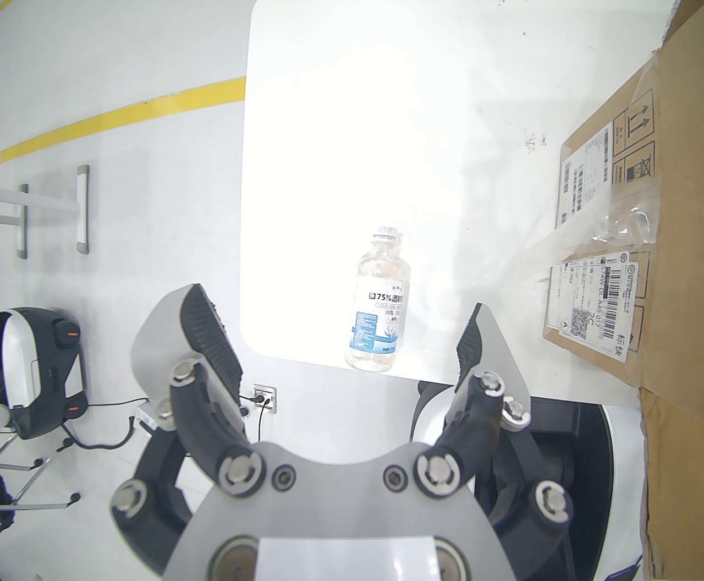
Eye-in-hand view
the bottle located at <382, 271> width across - 6.6 centimetres
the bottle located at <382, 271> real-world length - 17.8 centimetres
